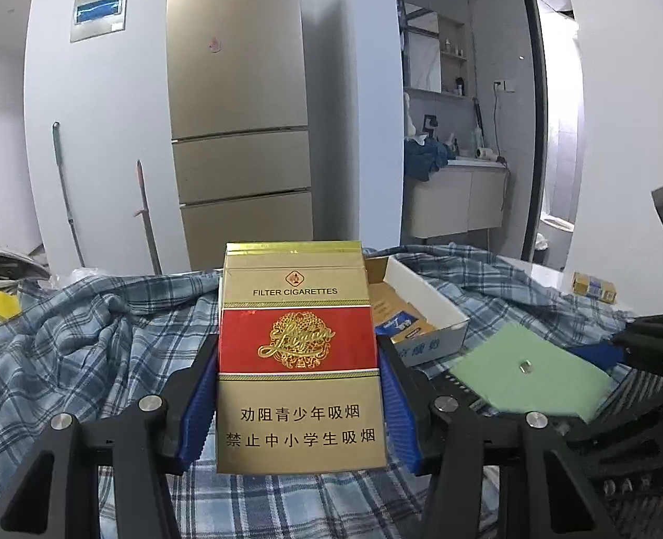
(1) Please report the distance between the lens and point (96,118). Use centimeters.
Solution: Somewhere near 117.7 cm.
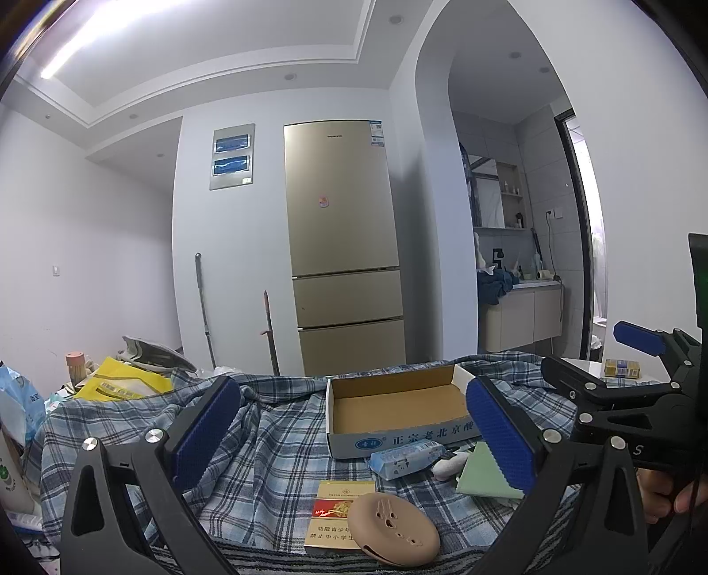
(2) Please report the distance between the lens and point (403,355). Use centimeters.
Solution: Somewhere near 137.3 cm.
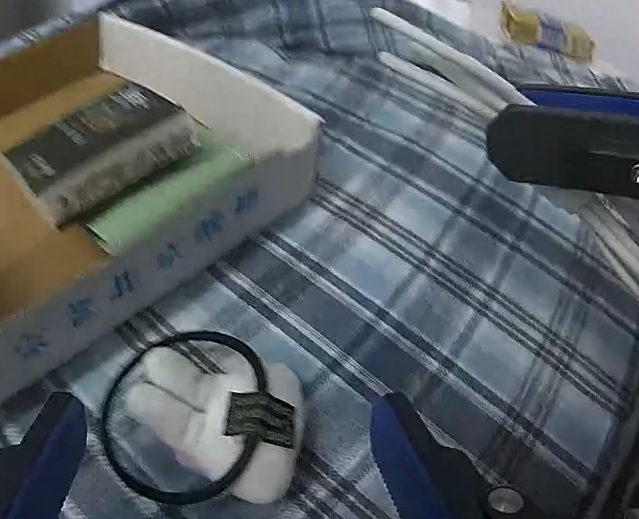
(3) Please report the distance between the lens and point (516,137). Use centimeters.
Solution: Somewhere near 11.0 cm.
